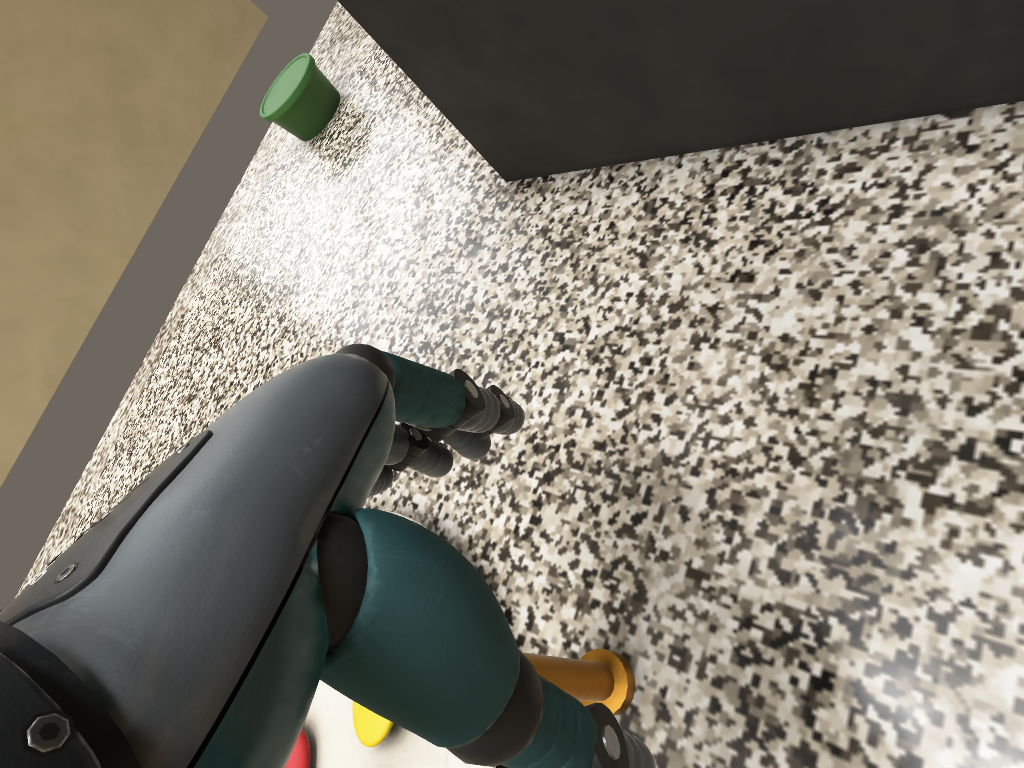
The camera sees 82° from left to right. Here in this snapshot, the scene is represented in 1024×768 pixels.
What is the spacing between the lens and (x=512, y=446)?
1.218ft

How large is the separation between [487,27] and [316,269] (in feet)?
1.200

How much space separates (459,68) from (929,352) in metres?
0.315

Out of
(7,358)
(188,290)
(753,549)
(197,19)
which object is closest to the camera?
(753,549)

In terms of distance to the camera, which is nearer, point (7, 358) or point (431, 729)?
point (431, 729)

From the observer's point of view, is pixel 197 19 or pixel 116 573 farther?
pixel 197 19

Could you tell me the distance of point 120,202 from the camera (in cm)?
494.7

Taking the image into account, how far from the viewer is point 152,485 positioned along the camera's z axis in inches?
3.65

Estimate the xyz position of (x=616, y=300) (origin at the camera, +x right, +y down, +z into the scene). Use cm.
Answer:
(6.5, -5.2, 36.9)

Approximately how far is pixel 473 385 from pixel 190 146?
244.94 inches

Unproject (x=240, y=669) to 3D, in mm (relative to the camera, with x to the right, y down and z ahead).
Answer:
(-33, 34, 71)

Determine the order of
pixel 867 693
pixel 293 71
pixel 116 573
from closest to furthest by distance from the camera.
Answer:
pixel 116 573
pixel 867 693
pixel 293 71

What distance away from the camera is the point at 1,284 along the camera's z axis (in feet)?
14.623

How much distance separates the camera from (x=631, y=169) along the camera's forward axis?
408mm

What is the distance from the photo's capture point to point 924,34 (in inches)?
10.17

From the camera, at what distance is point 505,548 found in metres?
0.343

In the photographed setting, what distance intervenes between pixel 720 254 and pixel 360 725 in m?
0.334

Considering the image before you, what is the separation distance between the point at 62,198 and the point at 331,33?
16.471 feet

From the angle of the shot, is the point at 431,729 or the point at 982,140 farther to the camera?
the point at 982,140

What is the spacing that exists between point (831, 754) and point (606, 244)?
294 millimetres

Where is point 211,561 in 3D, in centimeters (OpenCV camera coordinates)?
(-3.9, 2.3, 7.7)

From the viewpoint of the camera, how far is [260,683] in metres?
0.073

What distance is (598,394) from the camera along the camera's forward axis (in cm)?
34.8
